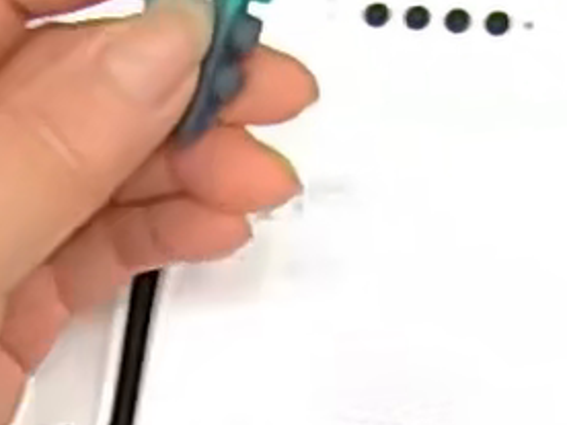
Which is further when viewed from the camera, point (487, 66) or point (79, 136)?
point (487, 66)

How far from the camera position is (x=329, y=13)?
12.50 inches

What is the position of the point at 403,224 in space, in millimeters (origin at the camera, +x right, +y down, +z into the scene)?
(25, 3, 296)

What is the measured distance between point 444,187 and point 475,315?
30mm

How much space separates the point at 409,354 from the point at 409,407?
0.01 metres

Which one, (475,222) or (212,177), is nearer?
(212,177)

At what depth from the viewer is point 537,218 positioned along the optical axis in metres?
0.29

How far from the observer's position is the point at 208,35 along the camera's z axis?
23.2 centimetres

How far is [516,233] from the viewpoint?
289mm

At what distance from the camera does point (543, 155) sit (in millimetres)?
293

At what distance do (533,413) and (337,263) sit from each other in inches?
2.04

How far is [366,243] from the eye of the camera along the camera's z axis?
0.971 ft

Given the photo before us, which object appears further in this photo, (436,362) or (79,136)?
(436,362)

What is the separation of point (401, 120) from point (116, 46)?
0.310ft

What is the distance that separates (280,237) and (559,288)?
0.196ft

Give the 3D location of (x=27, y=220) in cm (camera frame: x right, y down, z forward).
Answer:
(-3.8, 0.1, 21.9)

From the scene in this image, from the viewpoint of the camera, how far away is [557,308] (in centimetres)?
28.0

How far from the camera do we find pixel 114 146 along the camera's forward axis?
0.741ft

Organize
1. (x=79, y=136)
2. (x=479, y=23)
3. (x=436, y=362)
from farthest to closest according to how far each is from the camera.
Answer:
(x=479, y=23), (x=436, y=362), (x=79, y=136)

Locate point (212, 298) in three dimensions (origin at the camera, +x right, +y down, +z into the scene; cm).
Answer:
(-1.4, 1.7, 29.0)

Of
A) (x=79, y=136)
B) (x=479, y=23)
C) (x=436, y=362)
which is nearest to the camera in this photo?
(x=79, y=136)

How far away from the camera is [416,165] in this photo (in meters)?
0.30

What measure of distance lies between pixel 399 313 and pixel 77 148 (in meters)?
0.09
